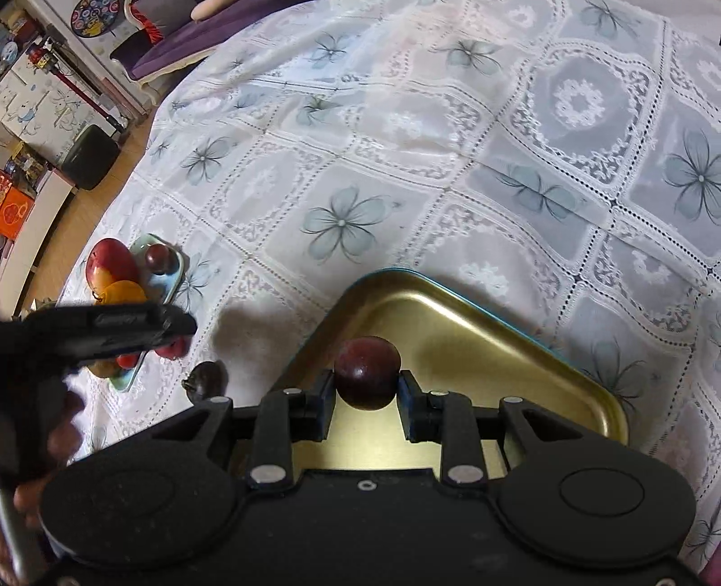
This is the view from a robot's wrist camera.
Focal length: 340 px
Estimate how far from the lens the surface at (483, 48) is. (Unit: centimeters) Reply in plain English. The surface at (483, 48) sits about 24.5 centimetres away.
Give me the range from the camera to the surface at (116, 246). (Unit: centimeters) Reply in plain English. 32.5 centimetres.
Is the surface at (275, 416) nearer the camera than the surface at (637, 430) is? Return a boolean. True
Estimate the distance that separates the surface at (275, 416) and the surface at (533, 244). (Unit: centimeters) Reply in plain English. The distance is about 21.7 centimetres.
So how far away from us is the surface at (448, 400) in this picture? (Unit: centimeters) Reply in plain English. Roughly 9.3 centimetres.
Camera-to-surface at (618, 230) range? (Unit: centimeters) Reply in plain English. Its depth is about 22.2 centimetres.
